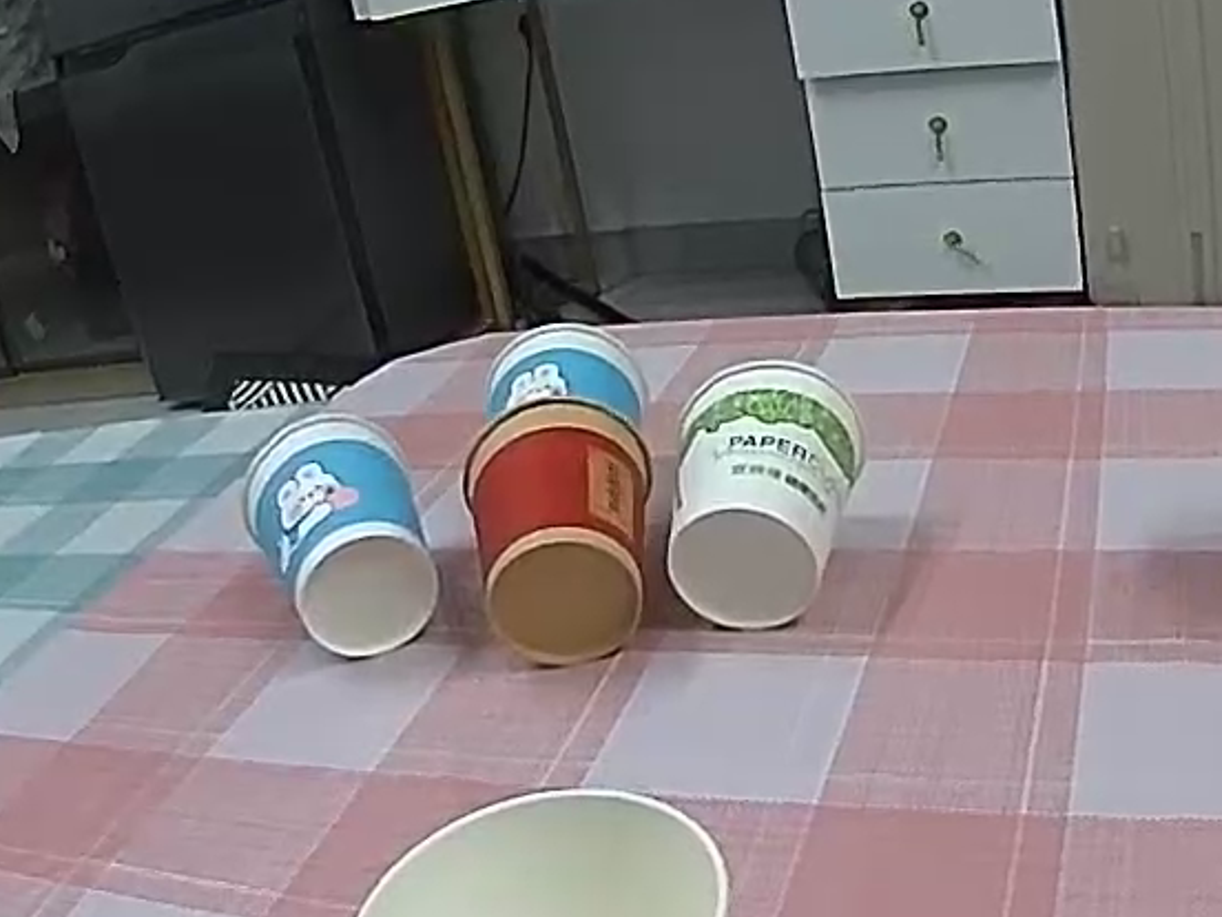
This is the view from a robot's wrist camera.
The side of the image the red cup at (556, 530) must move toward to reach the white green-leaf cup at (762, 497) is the right.
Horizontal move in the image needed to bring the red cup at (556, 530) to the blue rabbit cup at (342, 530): left.
